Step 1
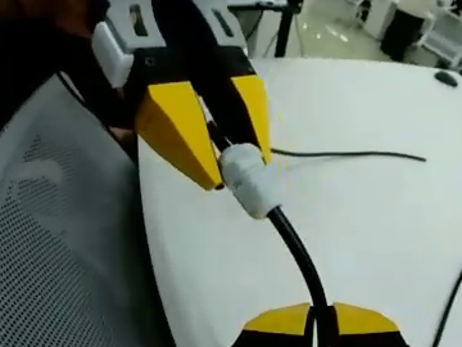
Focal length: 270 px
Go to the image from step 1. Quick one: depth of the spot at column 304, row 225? 30.5 centimetres
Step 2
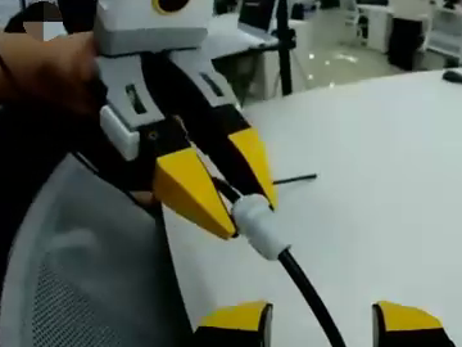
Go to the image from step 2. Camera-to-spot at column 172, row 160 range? 12.8 centimetres
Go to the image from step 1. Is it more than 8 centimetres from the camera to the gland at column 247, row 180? yes
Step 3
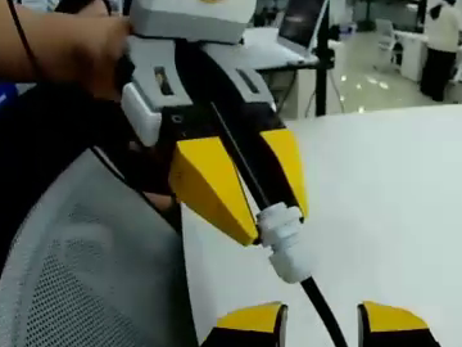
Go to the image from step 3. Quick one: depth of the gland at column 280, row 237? 10.3 centimetres
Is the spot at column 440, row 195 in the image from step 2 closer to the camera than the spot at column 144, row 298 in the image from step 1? no
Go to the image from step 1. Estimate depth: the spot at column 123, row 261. 27.8 centimetres
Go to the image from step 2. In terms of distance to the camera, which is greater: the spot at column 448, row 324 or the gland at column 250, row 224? the spot at column 448, row 324
